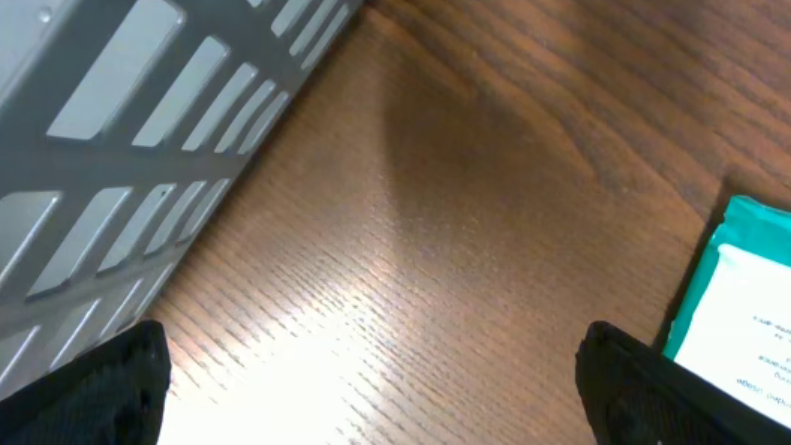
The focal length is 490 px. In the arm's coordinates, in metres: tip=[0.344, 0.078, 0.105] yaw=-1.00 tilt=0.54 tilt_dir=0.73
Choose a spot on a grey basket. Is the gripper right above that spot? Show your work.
Grey basket: at (26, 90)
Going straight down, the gripper lands at: (393, 275)
Offset right in the image ~ -0.053 m
Offset up in the image ~ 0.046 m
Image right, in the arm's axes = (cos(yaw), sin(yaw)) = (cos(-1.00), sin(-1.00)) = (0.540, -0.841)
Image up, in the arm's axes = (-sin(yaw), cos(yaw)) = (0.841, 0.540)
Move = offset right * image right + offset up * image up = -0.053 * (0.540, -0.841) + 0.046 * (0.841, 0.540) = (0.010, 0.069) m
New position = tip + move = (0.344, 0.078) + (0.010, 0.069) = (0.354, 0.147) m
Length of the move = sqrt(0.010**2 + 0.069**2) = 0.070 m
Lined up (within 0.02 m)? 0.070 >= 0.02, so no
